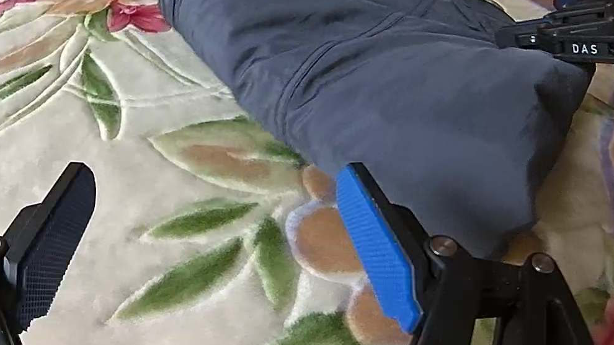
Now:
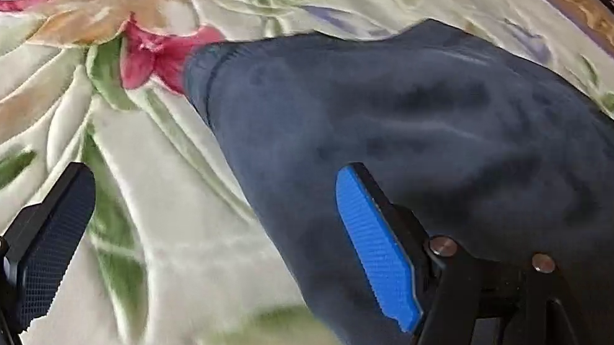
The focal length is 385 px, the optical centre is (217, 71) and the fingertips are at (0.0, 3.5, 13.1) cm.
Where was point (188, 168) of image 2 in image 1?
[150, 62]
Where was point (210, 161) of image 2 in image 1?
[163, 59]
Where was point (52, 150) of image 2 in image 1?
[63, 63]
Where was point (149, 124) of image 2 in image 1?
[126, 46]
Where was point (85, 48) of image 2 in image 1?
[83, 15]
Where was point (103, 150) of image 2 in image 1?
[96, 60]
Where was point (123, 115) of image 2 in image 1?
[109, 43]
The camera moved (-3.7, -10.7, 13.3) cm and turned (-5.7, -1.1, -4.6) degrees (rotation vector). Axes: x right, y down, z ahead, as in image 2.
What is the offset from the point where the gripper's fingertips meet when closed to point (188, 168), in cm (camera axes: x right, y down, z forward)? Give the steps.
Match in image 1: (150, 62)
Lens distortion: small
With the camera's turn undone = (150, 62) rotated by (5.7, 1.1, 4.6) degrees = (160, 18)
Parallax in y = 18 - 168 = -150 px
Pixels from centre = 18 - 71 = -53 px
Depth = (focal length * move down - pixels from centre * move ahead) / parallax = (385 * (-10.7) - (-53) * 13.3) / (-150) = (-4119.5 - (-704.9)) / (-150) = -3414.6 / (-150) = 22.8 cm
Right of the camera = (x - centre x) * depth / focal length = (188 - 217) * 22.8 / 385 = -1.7 cm
Down from the camera = (y - centre y) * depth / focal length = (168 - 71) * 22.8 / 385 = 5.7 cm
Offset = (right, down, depth) - fingertips = (-1.7, 5.7, 22.8) - (0.0, 3.5, 13.1) = (-1.7, 2.2, 9.7) cm
Between the fingers? no
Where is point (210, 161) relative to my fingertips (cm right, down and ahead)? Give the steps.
Match in image 1: (163, 59)
Lens distortion: small
With the camera's turn undone = (163, 59) rotated by (5.7, 1.1, 4.6) degrees = (173, 16)
Parallax in y = 16 - 161 = -145 px
Pixels from centre = 16 - 71 = -55 px
Depth = (focal length * move down - pixels from centre * move ahead) / parallax = (385 * (-10.7) - (-55) * 13.3) / (-145) = (-4119.5 - (-731.5)) / (-145) = -3388 / (-145) = 23.4 cm
Right of the camera = (x - centre x) * depth / focal length = (210 - 217) * 23.4 / 385 = -0.4 cm
Down from the camera = (y - centre y) * depth / focal length = (161 - 71) * 23.4 / 385 = 5.5 cm
Offset = (right, down, depth) - fingertips = (-0.4, 5.5, 23.4) - (0.0, 3.5, 13.1) = (-0.4, 2.0, 10.3) cm
Between the fingers? no
